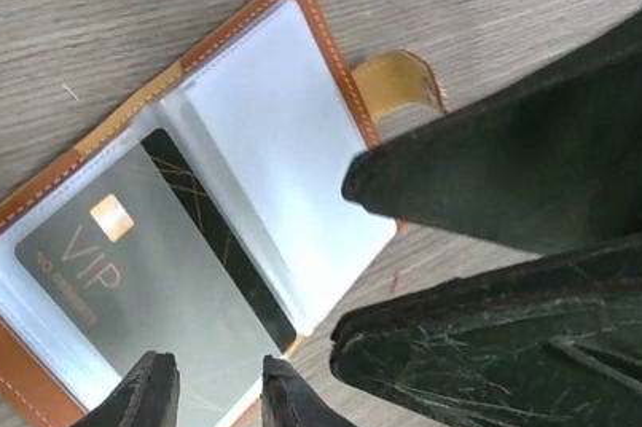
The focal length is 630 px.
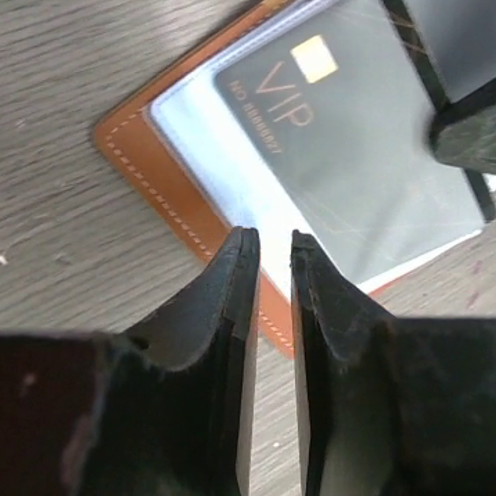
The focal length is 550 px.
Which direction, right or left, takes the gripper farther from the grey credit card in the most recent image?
Left.

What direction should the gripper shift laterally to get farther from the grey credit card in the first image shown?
Right.

